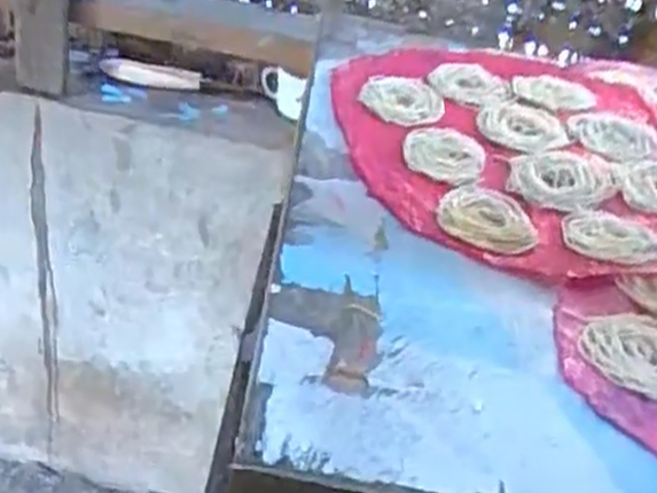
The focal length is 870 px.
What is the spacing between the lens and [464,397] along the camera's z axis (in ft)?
1.71

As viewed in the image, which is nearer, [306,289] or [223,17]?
[306,289]

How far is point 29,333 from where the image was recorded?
4.407 feet

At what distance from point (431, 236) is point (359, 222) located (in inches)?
2.07

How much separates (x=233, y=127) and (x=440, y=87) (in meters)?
0.38

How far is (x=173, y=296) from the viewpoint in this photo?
4.112 feet

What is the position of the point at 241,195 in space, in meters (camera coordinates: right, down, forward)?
(-0.121, -0.070, 1.209)

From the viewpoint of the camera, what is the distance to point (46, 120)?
1086mm

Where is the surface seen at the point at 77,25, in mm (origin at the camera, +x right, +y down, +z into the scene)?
(-315, -276, 1089)

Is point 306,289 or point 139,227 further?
point 139,227

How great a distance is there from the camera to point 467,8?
113.5 cm

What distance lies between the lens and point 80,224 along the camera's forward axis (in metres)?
1.18

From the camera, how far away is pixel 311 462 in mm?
459

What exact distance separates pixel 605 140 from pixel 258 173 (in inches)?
20.06

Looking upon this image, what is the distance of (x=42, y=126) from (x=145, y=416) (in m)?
0.57

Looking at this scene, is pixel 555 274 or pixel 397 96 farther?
pixel 397 96

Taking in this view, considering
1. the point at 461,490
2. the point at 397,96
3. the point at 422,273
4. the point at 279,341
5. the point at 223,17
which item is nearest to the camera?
the point at 461,490

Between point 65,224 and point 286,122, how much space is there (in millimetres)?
336

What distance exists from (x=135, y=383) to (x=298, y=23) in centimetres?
65.3

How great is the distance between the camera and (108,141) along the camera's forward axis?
1096 millimetres

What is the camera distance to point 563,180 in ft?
2.36

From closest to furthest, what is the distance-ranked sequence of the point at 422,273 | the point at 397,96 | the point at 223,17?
the point at 422,273 → the point at 397,96 → the point at 223,17

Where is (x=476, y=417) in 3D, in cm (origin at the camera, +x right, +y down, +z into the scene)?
(8.4, 9.9, 51.0)
